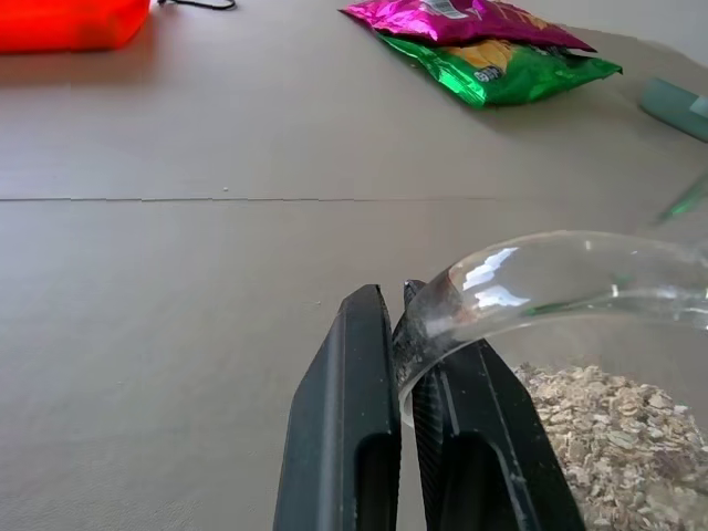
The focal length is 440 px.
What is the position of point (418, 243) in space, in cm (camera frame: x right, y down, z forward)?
(2.9, -1.0, 20.0)

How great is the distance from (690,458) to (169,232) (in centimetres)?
20.1

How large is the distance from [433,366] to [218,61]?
0.281m

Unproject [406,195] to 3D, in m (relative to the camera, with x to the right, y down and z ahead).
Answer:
(0.027, -0.036, 0.224)

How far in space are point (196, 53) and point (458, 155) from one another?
185 millimetres

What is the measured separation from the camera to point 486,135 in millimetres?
291

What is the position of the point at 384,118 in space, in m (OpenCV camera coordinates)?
(0.019, -0.093, 0.276)

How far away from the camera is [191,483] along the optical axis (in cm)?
11.2

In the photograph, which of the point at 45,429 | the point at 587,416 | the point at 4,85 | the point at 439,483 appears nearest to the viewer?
the point at 439,483

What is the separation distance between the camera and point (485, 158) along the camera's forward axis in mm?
270

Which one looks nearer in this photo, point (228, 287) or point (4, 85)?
point (228, 287)

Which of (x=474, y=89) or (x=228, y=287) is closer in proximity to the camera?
(x=228, y=287)

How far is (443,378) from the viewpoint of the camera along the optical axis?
0.066m

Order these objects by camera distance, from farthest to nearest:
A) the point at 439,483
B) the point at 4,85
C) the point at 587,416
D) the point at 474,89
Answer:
the point at 474,89 > the point at 4,85 > the point at 587,416 > the point at 439,483

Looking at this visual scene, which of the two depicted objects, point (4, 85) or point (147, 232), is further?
point (4, 85)

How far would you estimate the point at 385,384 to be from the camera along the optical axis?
63mm

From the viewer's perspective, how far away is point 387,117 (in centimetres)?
27.8

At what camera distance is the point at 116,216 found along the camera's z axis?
172mm

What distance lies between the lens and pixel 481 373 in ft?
0.221

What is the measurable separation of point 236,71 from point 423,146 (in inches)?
5.13

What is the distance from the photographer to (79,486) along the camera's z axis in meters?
0.107

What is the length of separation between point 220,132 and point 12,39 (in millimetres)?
113

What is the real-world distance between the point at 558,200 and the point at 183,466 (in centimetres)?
23.5
